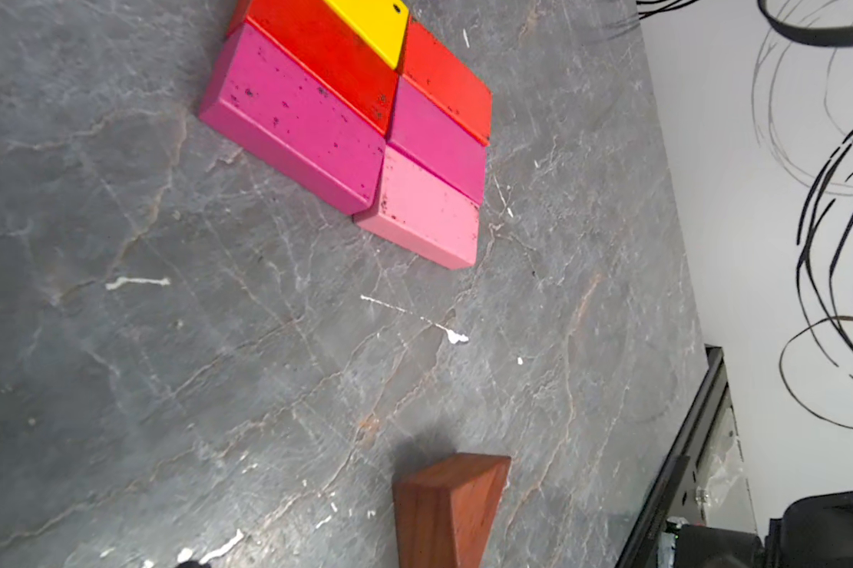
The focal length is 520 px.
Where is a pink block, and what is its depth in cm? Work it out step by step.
Location: (266, 104)
Edge pixels: (215, 65), (379, 172)
Apparent span = √((379 − 215)² + (172 − 65)²) = 196 px
Actual span ≈ 6.1 cm
Depth = focal length × actual span / apparent span = 520 × 6.1 / 196 = 16.2 cm
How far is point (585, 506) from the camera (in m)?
0.318
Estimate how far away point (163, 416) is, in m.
0.139
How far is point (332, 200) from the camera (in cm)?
18.7
